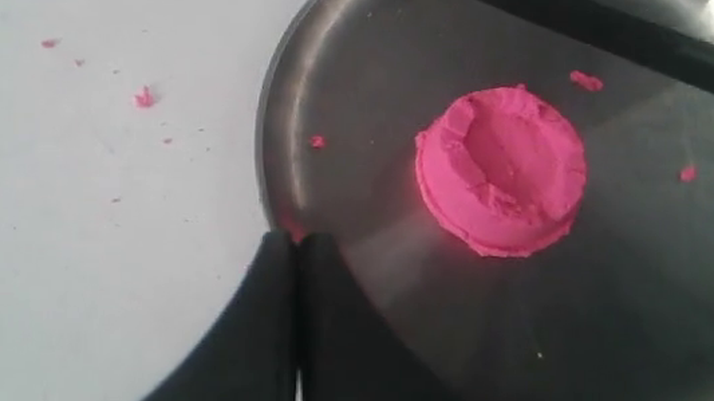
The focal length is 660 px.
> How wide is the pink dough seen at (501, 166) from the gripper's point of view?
Approx. 6.9 cm.
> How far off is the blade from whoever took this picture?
Approx. 33.9 cm.
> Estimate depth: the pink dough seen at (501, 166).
Approx. 27.7 cm.
